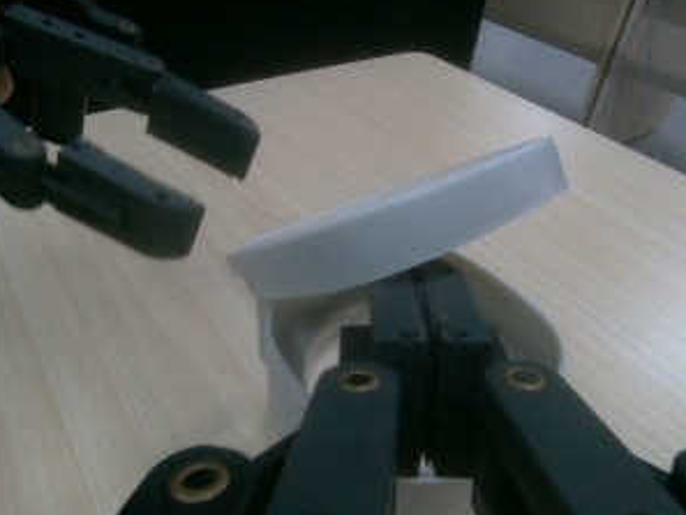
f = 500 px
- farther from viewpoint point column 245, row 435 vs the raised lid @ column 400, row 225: point column 245, row 435
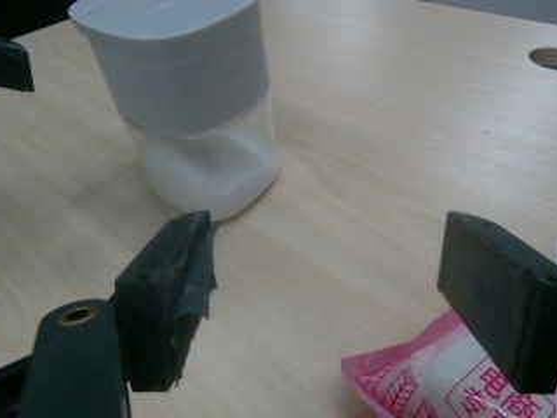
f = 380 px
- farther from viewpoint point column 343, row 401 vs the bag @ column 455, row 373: point column 343, row 401
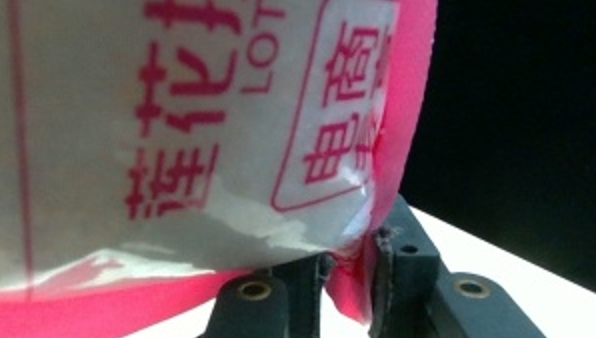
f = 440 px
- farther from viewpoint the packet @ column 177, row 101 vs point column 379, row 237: point column 379, row 237
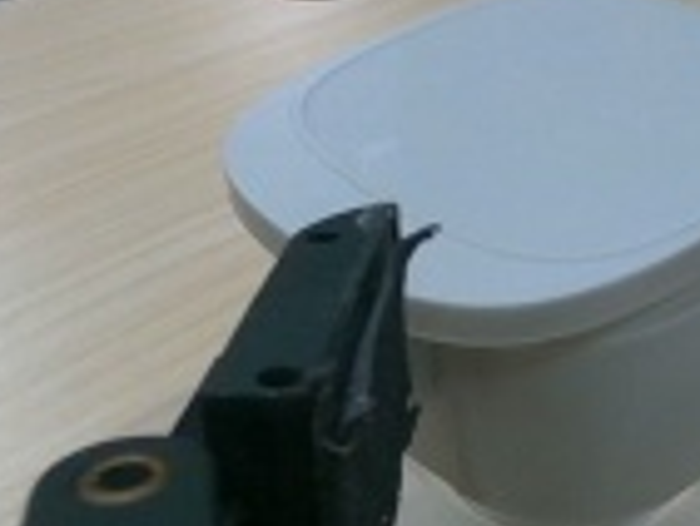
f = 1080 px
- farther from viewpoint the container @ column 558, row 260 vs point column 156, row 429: point column 156, row 429
